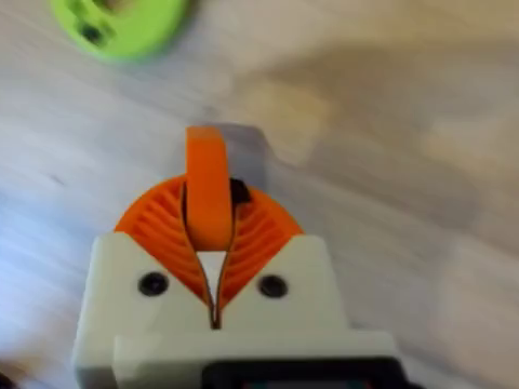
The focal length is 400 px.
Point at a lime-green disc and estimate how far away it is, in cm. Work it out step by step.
Location: (127, 32)
Edge pixels: (66, 30), (175, 30)
Apparent size = 175 − 66 = 109 px
Physical size ≈ 7.3 cm
Depth = focal length × physical size / apparent size = 400 × 7.3 / 109 = 26.8 cm
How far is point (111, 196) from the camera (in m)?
0.300
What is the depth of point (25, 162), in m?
0.309
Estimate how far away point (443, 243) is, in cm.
25.7
